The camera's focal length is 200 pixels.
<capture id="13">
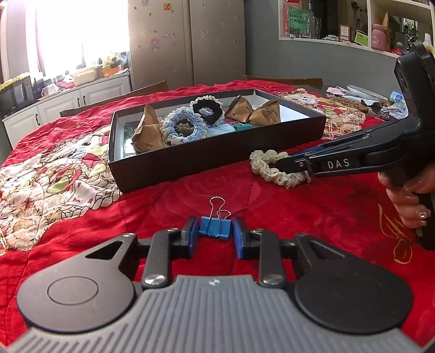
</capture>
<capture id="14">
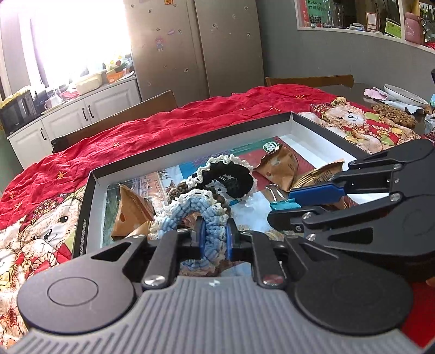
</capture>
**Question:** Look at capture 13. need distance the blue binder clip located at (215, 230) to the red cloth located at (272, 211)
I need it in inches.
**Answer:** 2.3 in

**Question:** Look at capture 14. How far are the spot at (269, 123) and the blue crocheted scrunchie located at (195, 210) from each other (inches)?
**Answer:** 7.9 in

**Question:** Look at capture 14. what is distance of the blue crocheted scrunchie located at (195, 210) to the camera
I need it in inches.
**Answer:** 6.0 in

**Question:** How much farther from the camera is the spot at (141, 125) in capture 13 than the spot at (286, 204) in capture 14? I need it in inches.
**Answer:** 4.4 in

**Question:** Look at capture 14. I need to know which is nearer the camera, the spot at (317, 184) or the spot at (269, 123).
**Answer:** the spot at (317, 184)

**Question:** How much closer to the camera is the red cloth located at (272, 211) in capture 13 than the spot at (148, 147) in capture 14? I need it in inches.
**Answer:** 6.6 in

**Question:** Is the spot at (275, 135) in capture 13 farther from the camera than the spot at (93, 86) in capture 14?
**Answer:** no

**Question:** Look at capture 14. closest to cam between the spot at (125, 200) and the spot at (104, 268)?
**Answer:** the spot at (104, 268)

